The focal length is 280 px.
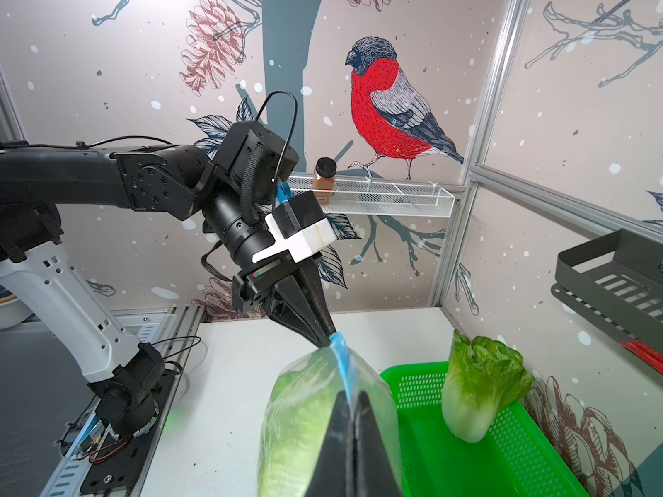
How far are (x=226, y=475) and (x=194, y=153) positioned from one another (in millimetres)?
472

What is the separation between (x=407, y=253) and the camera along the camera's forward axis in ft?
2.833

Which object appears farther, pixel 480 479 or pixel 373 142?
pixel 373 142

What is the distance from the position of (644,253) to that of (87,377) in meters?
0.831

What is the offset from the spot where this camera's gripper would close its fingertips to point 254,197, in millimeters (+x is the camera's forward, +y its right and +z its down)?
(214, -89, -101)

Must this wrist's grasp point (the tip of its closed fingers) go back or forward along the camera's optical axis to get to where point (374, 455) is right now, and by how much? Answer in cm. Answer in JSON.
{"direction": "back", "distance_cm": 2.9}

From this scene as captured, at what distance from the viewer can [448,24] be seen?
0.614 meters

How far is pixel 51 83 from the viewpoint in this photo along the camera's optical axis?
56.3 centimetres

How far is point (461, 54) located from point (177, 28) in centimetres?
61.7

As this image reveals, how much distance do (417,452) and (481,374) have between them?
0.599ft

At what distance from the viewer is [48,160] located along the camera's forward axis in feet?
1.031

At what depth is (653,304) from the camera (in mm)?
340

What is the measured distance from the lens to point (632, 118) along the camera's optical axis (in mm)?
419

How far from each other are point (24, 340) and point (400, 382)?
845 mm

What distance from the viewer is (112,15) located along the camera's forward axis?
1.748 feet

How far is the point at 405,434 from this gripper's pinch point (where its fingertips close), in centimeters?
54.1

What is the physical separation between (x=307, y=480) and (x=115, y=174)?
1.142ft

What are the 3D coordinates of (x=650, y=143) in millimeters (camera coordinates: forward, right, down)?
(399, 497, -152)

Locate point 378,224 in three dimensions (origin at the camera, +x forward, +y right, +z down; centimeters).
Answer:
(80.6, 14.2, -6.5)

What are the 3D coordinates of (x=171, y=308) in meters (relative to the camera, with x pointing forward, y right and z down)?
(0.804, -0.438, 0.155)

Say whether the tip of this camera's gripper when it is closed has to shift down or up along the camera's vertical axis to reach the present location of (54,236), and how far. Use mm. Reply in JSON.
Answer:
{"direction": "up", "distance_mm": 66}

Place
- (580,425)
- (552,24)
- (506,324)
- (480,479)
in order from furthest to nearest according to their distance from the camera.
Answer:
(506,324)
(552,24)
(580,425)
(480,479)

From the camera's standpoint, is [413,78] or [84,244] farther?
[84,244]

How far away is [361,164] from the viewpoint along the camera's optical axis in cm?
72.0

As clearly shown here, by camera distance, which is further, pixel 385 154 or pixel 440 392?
pixel 385 154

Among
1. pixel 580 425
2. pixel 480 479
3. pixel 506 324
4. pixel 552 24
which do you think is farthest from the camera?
pixel 506 324

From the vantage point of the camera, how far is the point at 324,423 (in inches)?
3.39
